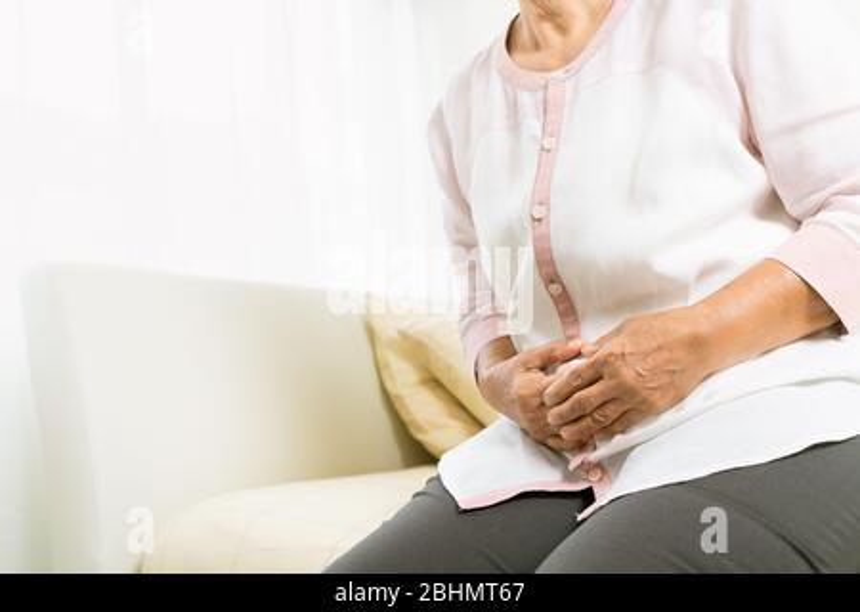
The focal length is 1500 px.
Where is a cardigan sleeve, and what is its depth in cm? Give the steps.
Location: (465, 251)
Edges: (436, 108), (474, 371)
Span in pixels = √((474 - 436)² + (371 - 108)²) = 266 px
Real span ≈ 32.8 cm
Distance = focal length × real span / span in pixels = 1500 × 32.8 / 266 = 185.0 cm
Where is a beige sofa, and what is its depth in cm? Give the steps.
Location: (207, 423)
Edges: (35, 370), (421, 484)
Span in pixels = √((421 - 35)² + (484 - 370)²) = 402 px
Real span ≈ 57.1 cm
Distance = focal length × real span / span in pixels = 1500 × 57.1 / 402 = 213.1 cm
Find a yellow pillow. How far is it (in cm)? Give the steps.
Location: (425, 379)
Edges: (392, 314), (457, 442)
Span in pixels = √((457 - 392)² + (442 - 314)²) = 144 px
Real span ≈ 24.3 cm
Distance = focal length × real span / span in pixels = 1500 × 24.3 / 144 = 253.1 cm
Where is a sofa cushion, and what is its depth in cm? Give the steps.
Location: (281, 523)
Edges: (144, 565), (434, 469)
Span in pixels = √((434 - 144)² + (565 - 469)²) = 305 px
Real span ≈ 40.4 cm
Distance = focal length × real span / span in pixels = 1500 × 40.4 / 305 = 198.7 cm
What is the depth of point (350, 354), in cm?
252.2
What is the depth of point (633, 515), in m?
1.40
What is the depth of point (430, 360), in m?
2.51
